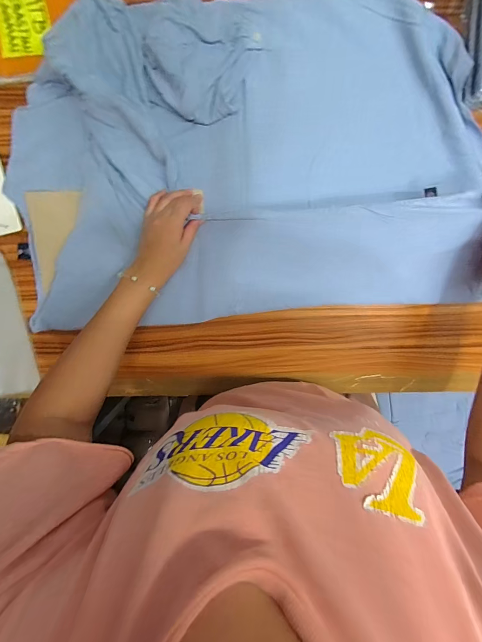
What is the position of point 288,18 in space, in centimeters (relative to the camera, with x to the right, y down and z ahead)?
(6.6, -40.1, 37.4)

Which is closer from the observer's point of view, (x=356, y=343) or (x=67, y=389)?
(x=67, y=389)

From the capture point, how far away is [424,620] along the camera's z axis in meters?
0.15

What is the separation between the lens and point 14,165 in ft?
1.47

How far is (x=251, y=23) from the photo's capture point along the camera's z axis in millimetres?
375

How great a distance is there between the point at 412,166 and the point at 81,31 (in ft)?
1.53

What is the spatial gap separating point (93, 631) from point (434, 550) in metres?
0.18

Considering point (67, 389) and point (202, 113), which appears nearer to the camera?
point (67, 389)

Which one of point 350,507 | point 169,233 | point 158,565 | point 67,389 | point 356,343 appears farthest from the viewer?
point 356,343

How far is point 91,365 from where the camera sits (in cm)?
36.4

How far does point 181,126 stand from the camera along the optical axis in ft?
1.36

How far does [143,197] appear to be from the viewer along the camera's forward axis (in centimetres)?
43.4

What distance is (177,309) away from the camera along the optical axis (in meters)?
0.46

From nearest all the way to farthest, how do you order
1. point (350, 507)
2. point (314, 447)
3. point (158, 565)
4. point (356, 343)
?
point (158, 565)
point (350, 507)
point (314, 447)
point (356, 343)

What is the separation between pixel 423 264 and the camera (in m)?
0.41

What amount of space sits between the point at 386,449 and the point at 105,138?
49.4 cm

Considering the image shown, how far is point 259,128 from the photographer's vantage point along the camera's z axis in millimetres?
411

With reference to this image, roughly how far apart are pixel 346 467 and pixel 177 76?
47.2 cm

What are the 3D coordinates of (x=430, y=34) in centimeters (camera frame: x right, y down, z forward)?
(24.9, -37.4, 35.3)

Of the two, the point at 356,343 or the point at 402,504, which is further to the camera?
the point at 356,343

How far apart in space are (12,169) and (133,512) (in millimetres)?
497

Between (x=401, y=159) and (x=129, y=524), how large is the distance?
0.52 metres

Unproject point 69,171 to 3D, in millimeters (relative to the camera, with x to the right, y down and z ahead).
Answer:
(-259, -231, 472)
